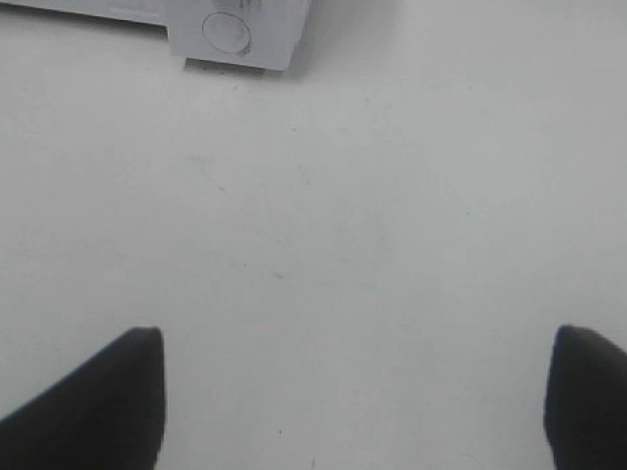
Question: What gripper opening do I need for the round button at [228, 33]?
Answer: 35 mm

